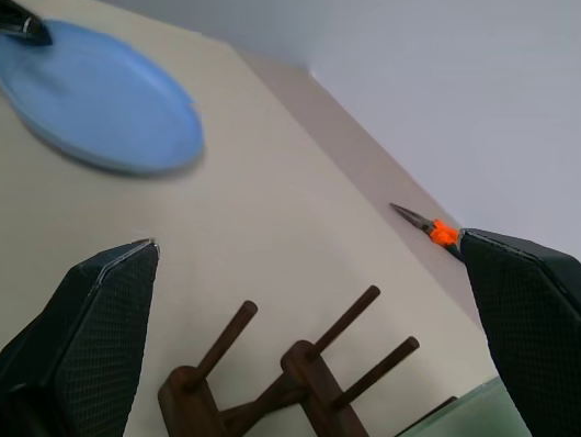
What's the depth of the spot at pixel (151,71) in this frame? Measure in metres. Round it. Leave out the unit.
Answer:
0.47
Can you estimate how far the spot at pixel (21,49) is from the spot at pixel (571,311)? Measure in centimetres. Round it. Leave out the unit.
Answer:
44
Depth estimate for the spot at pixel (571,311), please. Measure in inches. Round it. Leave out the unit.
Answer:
3
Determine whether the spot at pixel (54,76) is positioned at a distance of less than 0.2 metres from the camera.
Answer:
no
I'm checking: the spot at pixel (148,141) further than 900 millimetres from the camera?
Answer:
no
